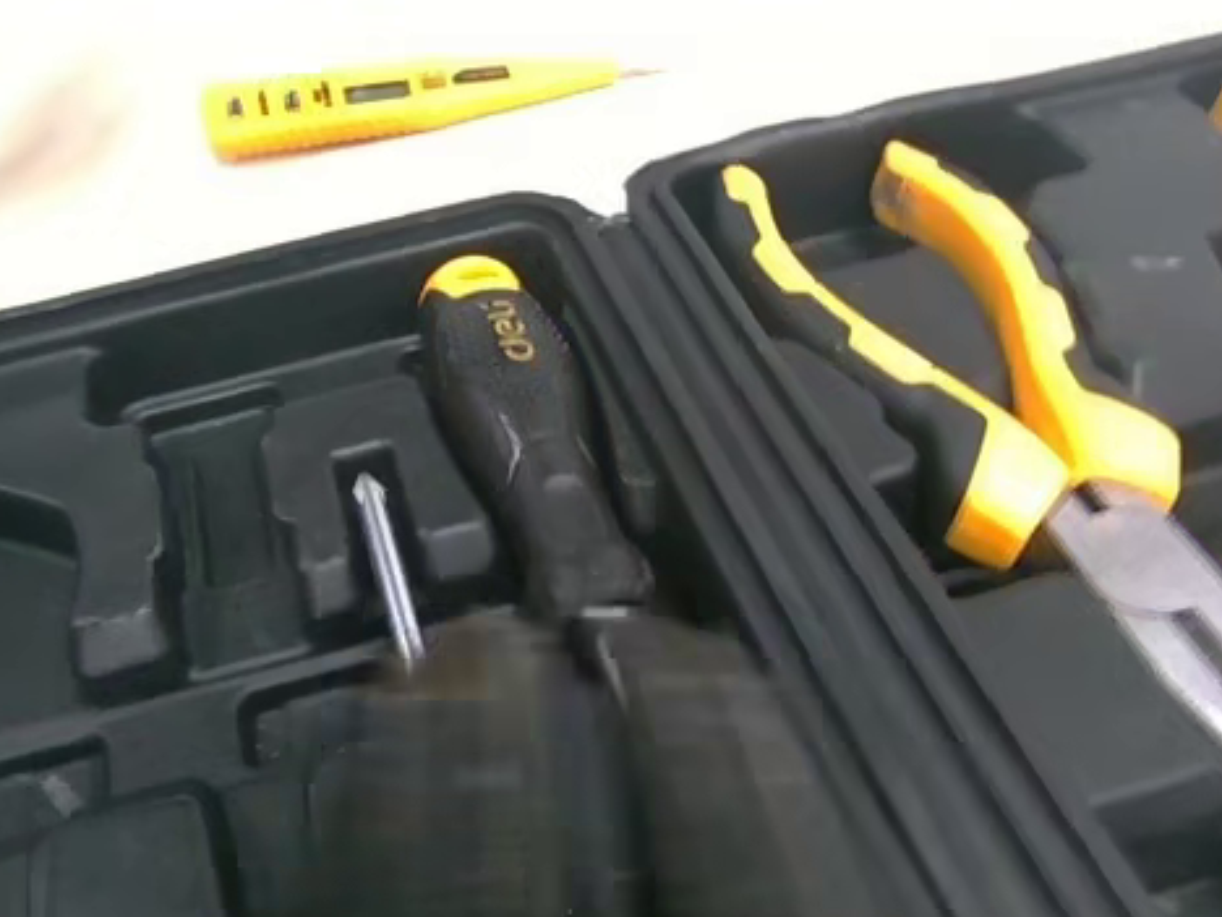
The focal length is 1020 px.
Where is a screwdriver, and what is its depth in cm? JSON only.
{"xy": [369, 103], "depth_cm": 26.1}
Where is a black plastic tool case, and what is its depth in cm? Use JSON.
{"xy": [22, 630], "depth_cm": 16.4}
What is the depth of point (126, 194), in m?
0.26
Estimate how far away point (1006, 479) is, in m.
0.15
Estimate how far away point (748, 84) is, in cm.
26.0
